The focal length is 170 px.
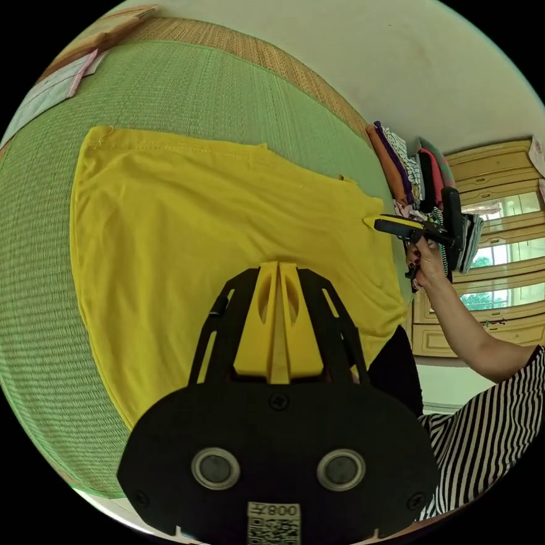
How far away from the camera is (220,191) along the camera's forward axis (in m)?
0.29

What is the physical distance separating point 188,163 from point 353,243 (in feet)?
1.70

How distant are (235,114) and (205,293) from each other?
0.44 metres

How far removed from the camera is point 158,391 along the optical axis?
0.21 m

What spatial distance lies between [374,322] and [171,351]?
66.6 centimetres

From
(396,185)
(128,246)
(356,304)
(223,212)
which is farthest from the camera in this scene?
(396,185)

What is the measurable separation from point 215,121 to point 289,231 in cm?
31.7

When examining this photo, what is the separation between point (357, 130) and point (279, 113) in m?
0.87

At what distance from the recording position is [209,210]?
28.0 cm

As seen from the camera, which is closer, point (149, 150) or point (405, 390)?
point (149, 150)

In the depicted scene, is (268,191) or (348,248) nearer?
(268,191)

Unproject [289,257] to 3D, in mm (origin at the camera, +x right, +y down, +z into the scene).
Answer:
(36, -31, 365)

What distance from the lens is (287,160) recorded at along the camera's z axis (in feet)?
1.38

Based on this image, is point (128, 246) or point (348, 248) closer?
point (128, 246)

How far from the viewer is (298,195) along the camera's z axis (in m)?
0.39

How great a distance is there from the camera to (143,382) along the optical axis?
0.20 metres

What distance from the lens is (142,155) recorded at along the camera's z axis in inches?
8.18

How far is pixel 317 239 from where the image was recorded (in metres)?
0.43

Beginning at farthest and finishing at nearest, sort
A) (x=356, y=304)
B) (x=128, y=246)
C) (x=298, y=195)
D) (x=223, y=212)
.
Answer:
(x=356, y=304), (x=298, y=195), (x=223, y=212), (x=128, y=246)

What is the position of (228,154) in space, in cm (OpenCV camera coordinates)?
(-9.2, -23.9, 30.2)

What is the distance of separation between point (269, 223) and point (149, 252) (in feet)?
0.74

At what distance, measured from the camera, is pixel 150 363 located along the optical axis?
209 mm

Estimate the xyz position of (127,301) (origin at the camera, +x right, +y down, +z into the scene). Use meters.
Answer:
(-0.214, 0.044, 0.203)
